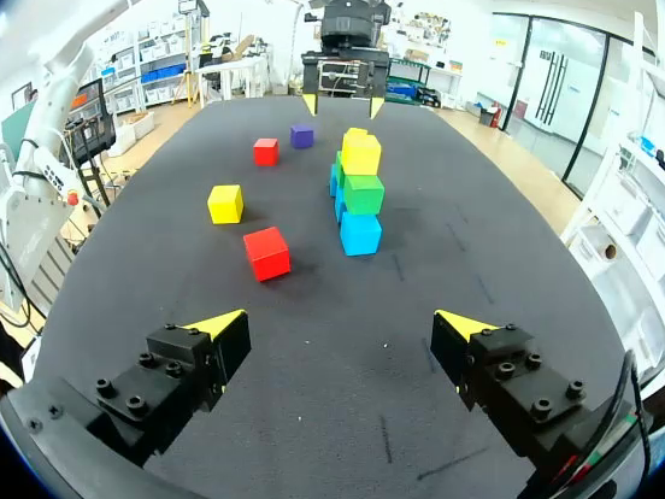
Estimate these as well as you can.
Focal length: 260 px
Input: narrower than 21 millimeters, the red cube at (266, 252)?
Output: no
